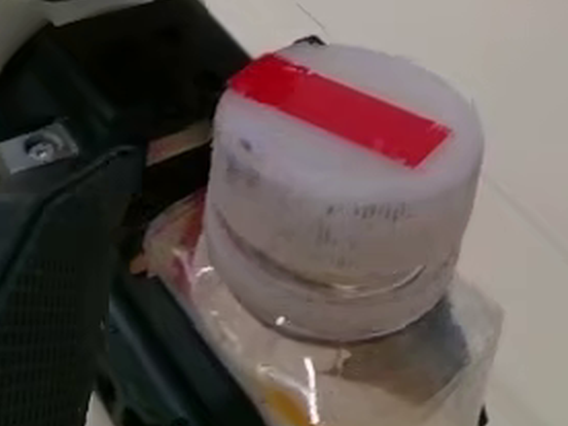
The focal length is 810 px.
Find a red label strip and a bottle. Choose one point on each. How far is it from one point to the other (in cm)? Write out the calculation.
Red label strip: at (272, 83), depth ≈ 11.9 cm
Bottle: at (313, 260), depth ≈ 10.7 cm
Gap across the image ≈ 2.4 cm
Depth gap = 11.9 − 10.7 = 1.2 cm
Distance = √(gap across the image² + depth gap²) = √(2.4² + 1.2²) = 2.7 cm
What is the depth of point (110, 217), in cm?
9.3
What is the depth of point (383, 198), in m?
0.103
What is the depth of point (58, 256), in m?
0.077
